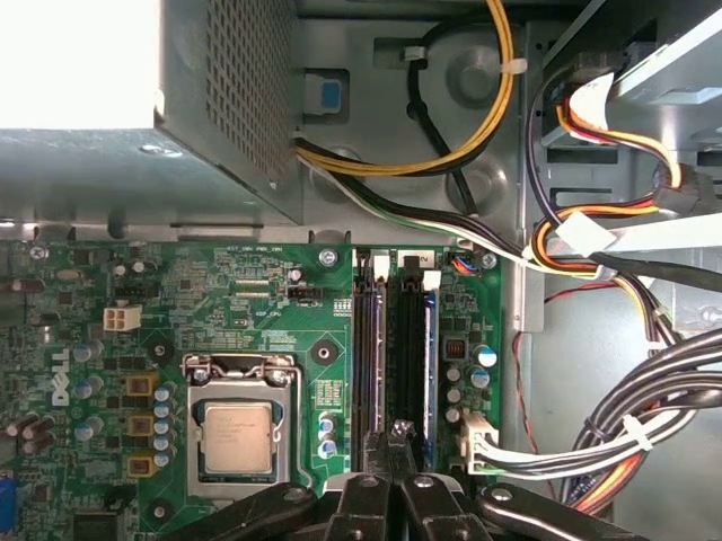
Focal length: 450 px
What depth would a depth sensor at the camera report for the square processor socket? Round it. Spell it out.
twenty centimetres
Quick check: width of the square processor socket? Round it. Spell it out.
three centimetres
how far away is the square processor socket @ (x=238, y=433) from the power supply @ (x=227, y=91)
Round it. Spell it out.
fifteen centimetres
Please report the distance between the lens and the motherboard. Round it. Spell it out.
twenty centimetres
